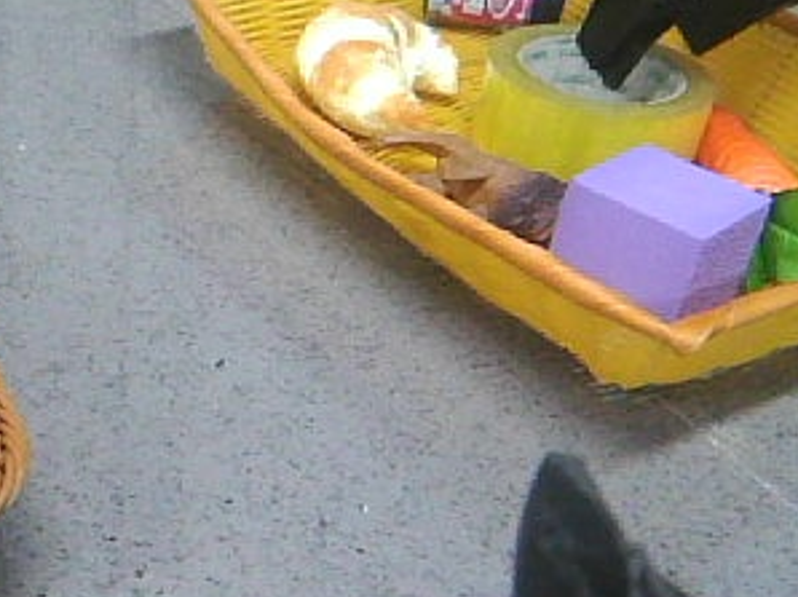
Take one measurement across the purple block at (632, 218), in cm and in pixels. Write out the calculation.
Real size: about 8.0 cm
Edge pixels: (568, 189), (746, 271)
Size in pixels = sqrt((746 - 568)^2 + (271 - 189)^2) = 196 px
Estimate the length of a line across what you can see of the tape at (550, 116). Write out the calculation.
Real size: about 10.3 cm
Edge pixels: (487, 83), (703, 133)
Size in pixels = sqrt((703 - 487)^2 + (133 - 83)^2) = 222 px
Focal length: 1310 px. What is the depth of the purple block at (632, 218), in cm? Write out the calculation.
Depth = focal length * real size / size in pixels = 1310 * 8.0 / 196 = 53.5 cm
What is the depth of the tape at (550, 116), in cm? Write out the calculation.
Depth = focal length * real size / size in pixels = 1310 * 10.3 / 222 = 60.8 cm
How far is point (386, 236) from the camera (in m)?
0.61
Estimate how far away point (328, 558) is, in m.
0.45
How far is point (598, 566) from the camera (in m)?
0.10
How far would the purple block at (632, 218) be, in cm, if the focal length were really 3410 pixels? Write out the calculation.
Depth = focal length * real size / size in pixels = 3410 * 8.0 / 196 = 139.2 cm
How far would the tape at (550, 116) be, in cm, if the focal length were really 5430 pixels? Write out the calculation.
Depth = focal length * real size / size in pixels = 5430 * 10.3 / 222 = 251.9 cm
